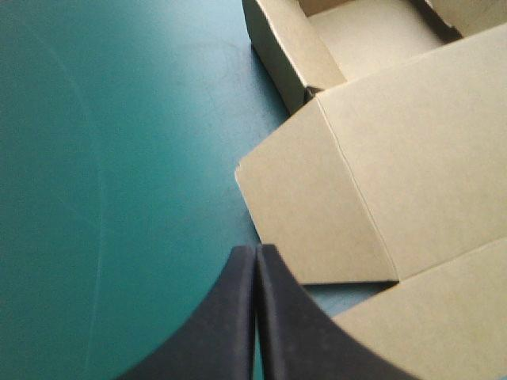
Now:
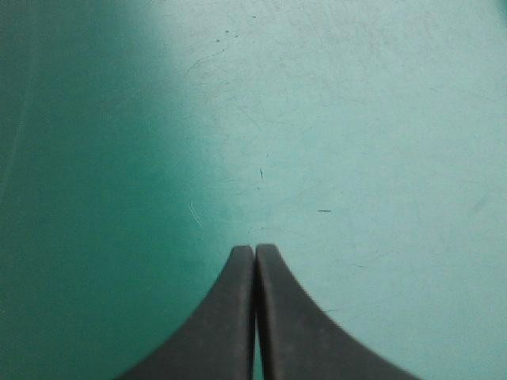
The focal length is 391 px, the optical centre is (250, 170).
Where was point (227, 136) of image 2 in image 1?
hidden
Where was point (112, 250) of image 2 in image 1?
hidden
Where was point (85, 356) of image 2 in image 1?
out of view
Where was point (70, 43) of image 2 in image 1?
[128, 176]
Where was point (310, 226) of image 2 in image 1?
hidden
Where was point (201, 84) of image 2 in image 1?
[232, 211]
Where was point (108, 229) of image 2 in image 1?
hidden
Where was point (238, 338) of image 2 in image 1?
on the gripper
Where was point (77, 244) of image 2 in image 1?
hidden
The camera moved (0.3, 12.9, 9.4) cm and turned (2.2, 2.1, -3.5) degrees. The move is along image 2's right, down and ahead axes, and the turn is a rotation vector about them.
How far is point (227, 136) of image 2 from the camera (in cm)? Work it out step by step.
Same point in image 1: hidden, so can't triangulate
Estimated depth ≈ 29.5 cm
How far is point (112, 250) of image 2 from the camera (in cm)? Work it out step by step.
Same point in image 1: hidden, so can't triangulate
Estimated depth ≈ 25.7 cm
